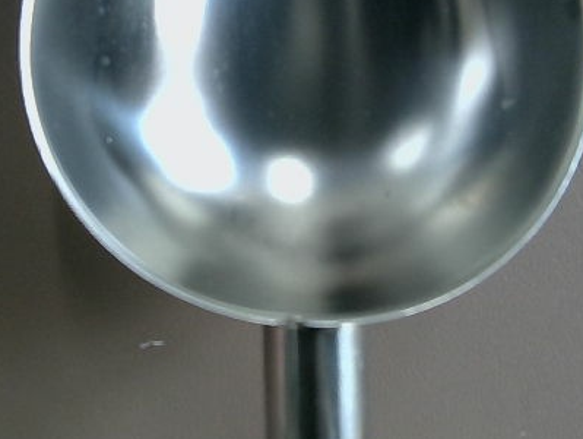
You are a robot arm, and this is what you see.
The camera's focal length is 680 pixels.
distance camera pixel <313, 29> Answer: The camera is 0.128 m from pixel <313, 29>.
In this image, which is closer: pixel <184, 433> or pixel <390, 53>? Answer: Pixel <390, 53> is nearer the lens.
Estimate how far pixel <390, 53> lies from pixel <78, 76> in the physical scene. Answer: I'd say 0.058 m.
Along the viewing direction, how far away is pixel <567, 327>? Answer: About 0.167 m from the camera.
